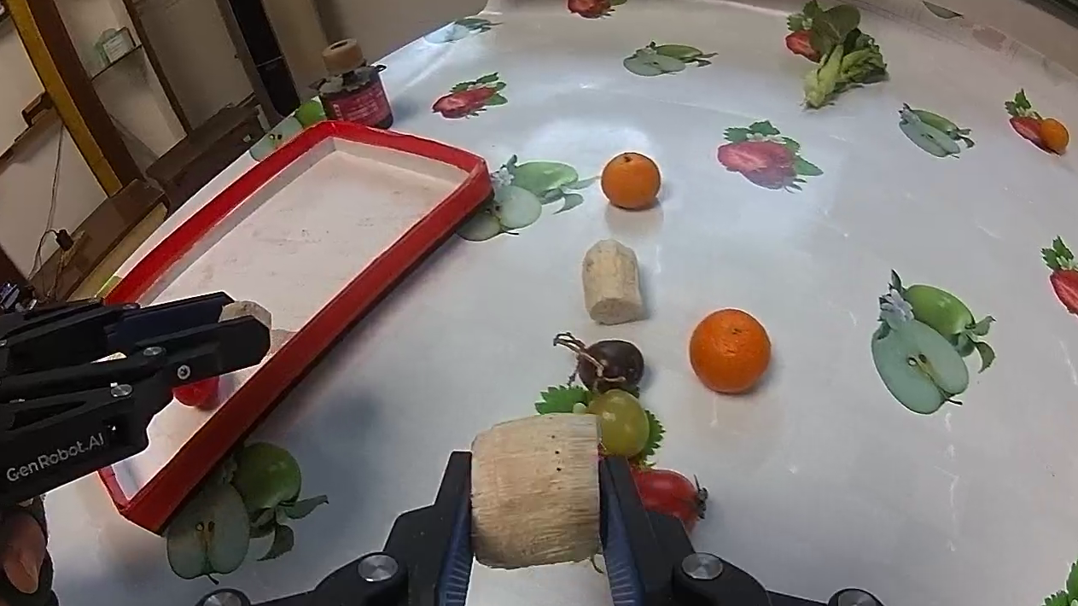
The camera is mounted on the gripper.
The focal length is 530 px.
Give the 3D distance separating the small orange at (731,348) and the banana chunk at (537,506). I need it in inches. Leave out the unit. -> 5.4
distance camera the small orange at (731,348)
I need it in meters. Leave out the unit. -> 0.209
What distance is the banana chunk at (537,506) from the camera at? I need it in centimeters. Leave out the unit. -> 10.3
